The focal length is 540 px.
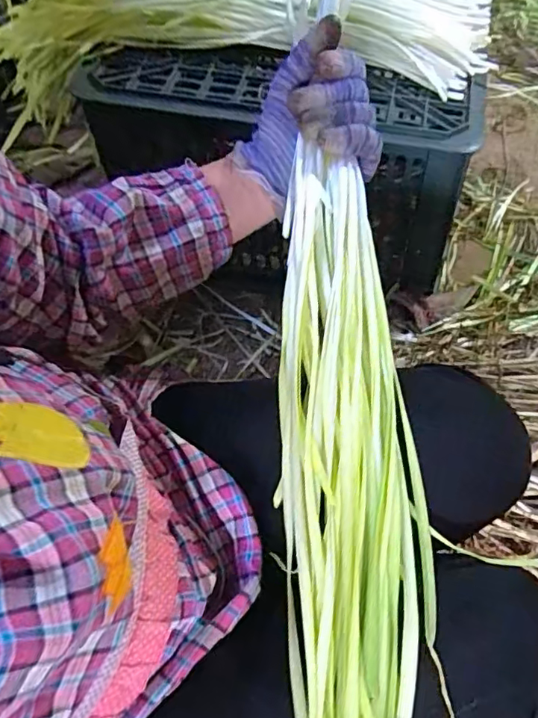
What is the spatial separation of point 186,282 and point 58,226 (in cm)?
10.5

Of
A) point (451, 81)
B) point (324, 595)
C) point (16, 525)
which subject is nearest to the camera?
point (16, 525)

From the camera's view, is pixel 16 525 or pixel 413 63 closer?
pixel 16 525

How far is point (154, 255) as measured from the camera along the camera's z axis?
1.344 feet

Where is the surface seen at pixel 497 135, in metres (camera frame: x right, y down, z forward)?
(0.470, -0.451, 1.058)

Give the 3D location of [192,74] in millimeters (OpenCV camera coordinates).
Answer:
(-85, -344, 691)

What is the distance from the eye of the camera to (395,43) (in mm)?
652

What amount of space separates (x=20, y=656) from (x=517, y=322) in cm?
76.1

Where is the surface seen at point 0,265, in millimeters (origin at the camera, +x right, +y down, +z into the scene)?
(-144, -50, 324)

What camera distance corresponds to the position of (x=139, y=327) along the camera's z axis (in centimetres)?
85.5

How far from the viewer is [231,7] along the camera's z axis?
68.1 centimetres

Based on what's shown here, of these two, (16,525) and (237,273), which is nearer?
(16,525)

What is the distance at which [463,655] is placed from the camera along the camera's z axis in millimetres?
322

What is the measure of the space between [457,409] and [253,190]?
0.746 feet

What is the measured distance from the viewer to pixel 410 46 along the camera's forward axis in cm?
65.1

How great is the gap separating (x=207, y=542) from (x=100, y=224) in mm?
231

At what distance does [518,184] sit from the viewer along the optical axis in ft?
3.187

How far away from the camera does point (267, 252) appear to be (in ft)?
2.757

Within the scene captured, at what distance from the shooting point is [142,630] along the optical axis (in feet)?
0.966

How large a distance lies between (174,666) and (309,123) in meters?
0.366

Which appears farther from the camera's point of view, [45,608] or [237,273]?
[237,273]

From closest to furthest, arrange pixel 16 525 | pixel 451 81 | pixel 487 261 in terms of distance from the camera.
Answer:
pixel 16 525, pixel 451 81, pixel 487 261

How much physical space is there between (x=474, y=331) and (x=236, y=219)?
0.476 meters
